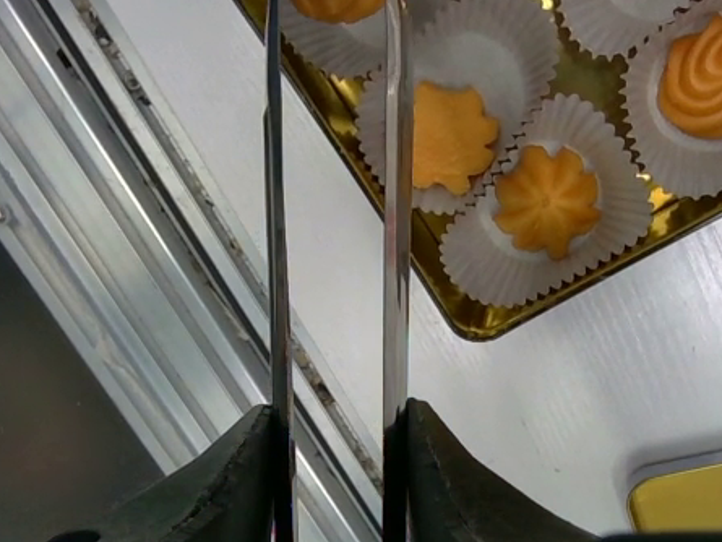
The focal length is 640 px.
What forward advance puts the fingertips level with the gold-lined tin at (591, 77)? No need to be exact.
About 13 cm.

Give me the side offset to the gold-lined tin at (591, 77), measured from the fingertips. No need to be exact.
9 cm to the right.

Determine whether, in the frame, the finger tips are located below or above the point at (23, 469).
Above.

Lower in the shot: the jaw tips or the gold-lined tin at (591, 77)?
The jaw tips.

